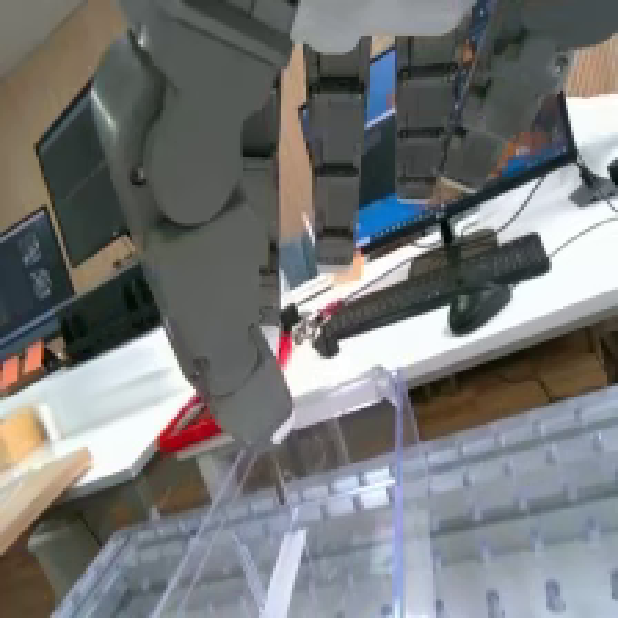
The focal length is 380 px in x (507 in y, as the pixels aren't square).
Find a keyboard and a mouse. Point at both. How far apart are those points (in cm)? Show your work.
Keyboard: at (525, 257), depth: about 65.2 cm
Mouse: at (470, 310), depth: about 55.6 cm
Difference in the image plane: about 15.3 cm
Depth difference = 65.2 - 55.6 = 9.6 cm
Total distance = sqrt(difference in the image plane^2 + depth difference^2) = sqrt(15.3^2 + 9.6^2) = 18.1 cm
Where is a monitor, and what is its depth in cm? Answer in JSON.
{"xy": [89, 213], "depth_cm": 117.8}
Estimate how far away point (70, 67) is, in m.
3.15
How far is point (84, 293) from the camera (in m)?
1.05
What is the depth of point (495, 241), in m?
0.84
